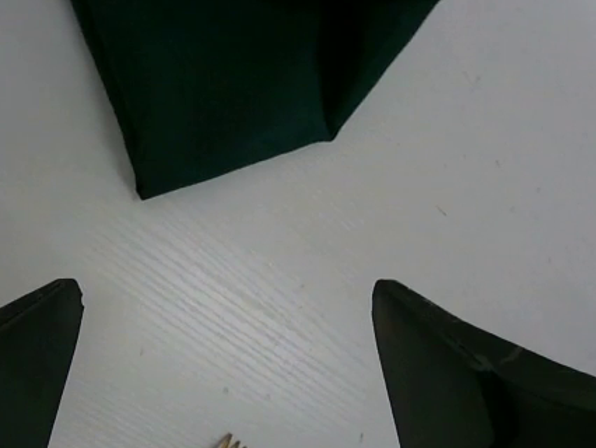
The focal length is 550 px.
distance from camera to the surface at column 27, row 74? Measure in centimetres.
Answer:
23.3
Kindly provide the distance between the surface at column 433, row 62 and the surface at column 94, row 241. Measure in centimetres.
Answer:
24.3
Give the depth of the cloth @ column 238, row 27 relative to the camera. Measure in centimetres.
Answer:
26.8
